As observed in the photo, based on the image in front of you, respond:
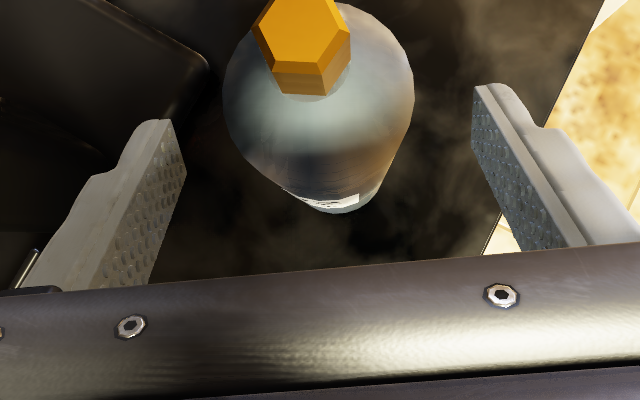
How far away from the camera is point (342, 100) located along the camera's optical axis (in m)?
0.13

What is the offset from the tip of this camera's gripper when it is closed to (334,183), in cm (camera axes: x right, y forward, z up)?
(0.3, -1.3, -1.6)

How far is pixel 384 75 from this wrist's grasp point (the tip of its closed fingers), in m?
0.03

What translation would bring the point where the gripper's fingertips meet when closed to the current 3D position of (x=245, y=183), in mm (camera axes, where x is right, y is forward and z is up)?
(-45, 154, -11)

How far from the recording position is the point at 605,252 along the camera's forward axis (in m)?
0.07

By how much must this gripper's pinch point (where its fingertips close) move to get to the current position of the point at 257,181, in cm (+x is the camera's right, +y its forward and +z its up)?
(-3.8, 15.4, -1.0)

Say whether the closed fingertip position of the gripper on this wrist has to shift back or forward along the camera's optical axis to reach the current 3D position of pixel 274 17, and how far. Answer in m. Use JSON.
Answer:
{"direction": "back", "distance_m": 0.058}

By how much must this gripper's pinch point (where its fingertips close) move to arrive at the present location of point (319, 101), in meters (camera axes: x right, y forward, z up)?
(-0.001, -0.039, 0.002)

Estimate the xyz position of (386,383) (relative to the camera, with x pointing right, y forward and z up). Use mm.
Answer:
(8, 64, -22)

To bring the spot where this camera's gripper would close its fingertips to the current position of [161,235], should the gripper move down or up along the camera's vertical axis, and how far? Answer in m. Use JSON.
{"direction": "down", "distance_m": 0.030}

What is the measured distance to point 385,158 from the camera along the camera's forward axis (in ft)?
0.49

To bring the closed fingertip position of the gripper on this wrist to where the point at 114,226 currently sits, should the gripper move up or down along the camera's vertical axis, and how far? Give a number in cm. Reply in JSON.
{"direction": "down", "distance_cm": 2.7}

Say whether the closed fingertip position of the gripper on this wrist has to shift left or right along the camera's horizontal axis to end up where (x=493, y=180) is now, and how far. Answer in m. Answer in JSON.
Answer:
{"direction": "right", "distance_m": 0.045}

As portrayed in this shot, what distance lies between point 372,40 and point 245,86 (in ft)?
0.11

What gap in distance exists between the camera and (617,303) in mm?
68

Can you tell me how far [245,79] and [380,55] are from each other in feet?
0.12

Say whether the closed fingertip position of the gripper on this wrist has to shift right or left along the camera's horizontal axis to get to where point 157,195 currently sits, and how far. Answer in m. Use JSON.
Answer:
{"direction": "left", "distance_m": 0.044}

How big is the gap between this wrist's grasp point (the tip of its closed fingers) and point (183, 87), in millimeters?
163

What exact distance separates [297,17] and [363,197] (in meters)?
0.14

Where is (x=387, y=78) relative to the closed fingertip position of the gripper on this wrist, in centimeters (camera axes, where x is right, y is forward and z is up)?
(1.7, -2.4, 1.1)
